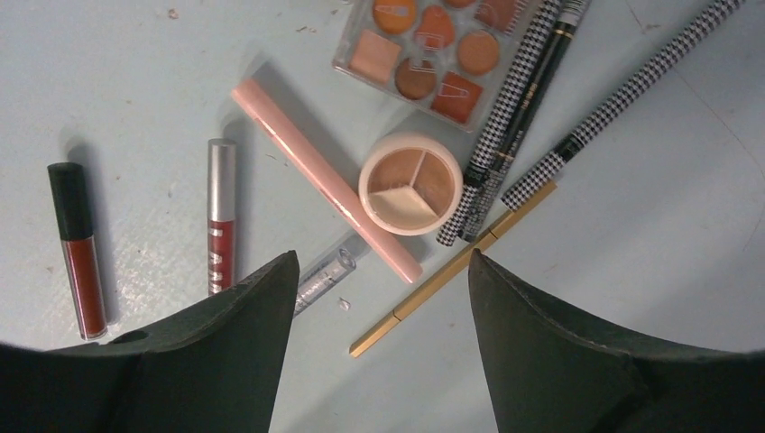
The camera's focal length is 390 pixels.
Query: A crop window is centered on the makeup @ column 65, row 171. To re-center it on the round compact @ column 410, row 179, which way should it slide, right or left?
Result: right
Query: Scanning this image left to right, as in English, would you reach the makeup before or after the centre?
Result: before
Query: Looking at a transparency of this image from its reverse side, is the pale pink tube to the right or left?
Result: right
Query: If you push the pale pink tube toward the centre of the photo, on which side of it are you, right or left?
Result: left
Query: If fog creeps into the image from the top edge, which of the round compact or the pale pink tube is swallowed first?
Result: the pale pink tube
